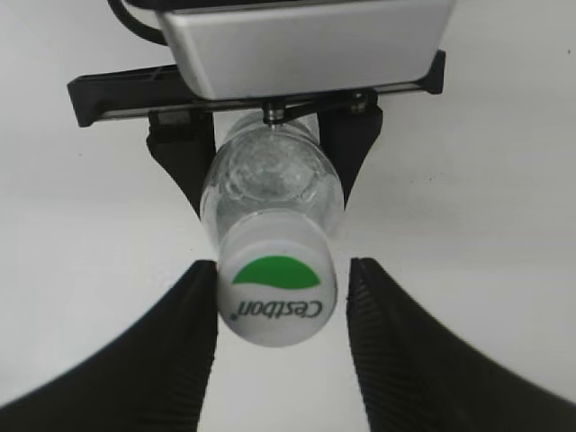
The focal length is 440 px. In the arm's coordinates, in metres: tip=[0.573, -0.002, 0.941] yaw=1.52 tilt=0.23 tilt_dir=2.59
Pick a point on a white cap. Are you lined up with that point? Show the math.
White cap: at (276, 292)
Spot straight below the gripper: (285, 292)
Gap right in the image ≈ -0.004 m
Gap up in the image ≈ 0.005 m
Image right, in the arm's axes = (cos(yaw), sin(yaw)) = (cos(1.52), sin(1.52)) = (0.051, 0.999)
Image up, in the arm's axes = (-sin(yaw), cos(yaw)) = (-0.999, 0.051)
Move = gap right · image right + gap up · image up = -0.004 · (0.051, 0.999) + 0.005 · (-0.999, 0.051) = (-0.005, -0.004) m
Target = tip + move = (0.573, -0.002) + (-0.005, -0.004) = (0.568, -0.006) m
Distance to move = √((-0.005)² + (-0.004)²) = 0.006 m
Lined up (within 0.02 m)? 0.006 < 0.02, so yes
